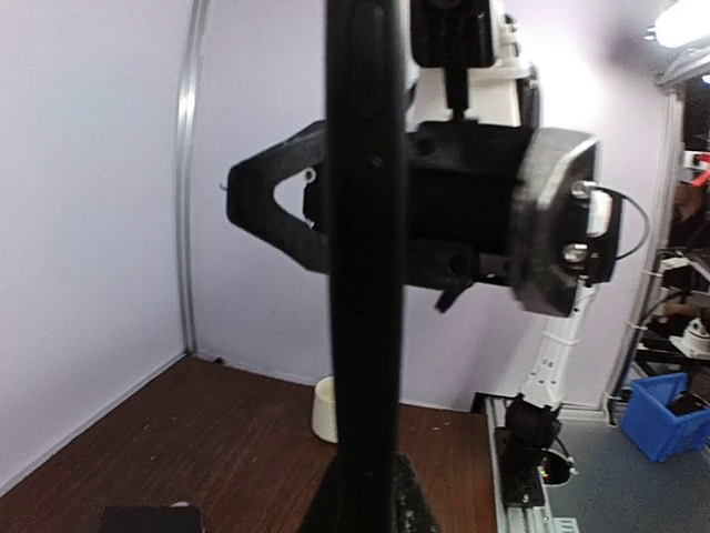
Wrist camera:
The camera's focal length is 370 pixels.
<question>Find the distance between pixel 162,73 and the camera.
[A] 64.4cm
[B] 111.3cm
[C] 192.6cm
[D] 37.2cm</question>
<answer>[A]</answer>
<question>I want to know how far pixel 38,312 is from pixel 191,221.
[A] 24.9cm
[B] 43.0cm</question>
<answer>[B]</answer>
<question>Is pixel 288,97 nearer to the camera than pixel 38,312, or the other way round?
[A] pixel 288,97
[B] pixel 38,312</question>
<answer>[B]</answer>
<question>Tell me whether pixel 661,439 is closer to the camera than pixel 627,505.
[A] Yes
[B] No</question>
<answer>[B]</answer>
